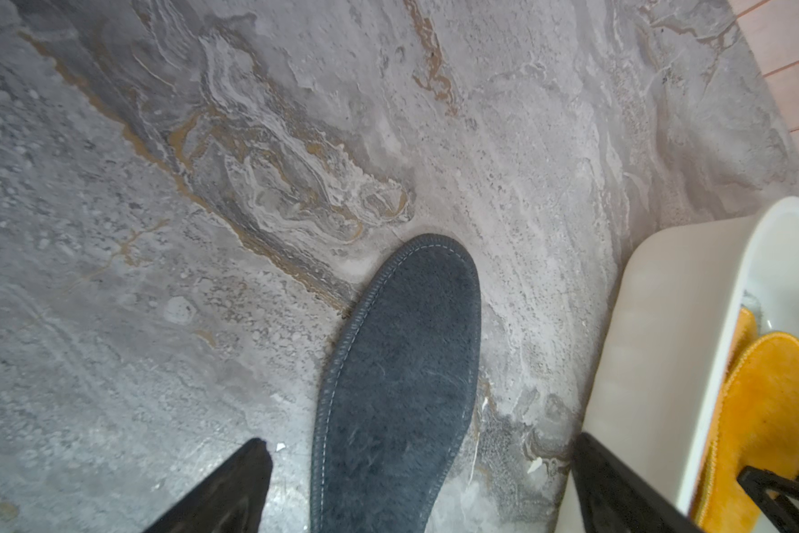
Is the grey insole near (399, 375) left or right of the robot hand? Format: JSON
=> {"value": "left"}
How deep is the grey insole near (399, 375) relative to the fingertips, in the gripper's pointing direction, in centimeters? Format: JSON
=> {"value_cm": 5.3}
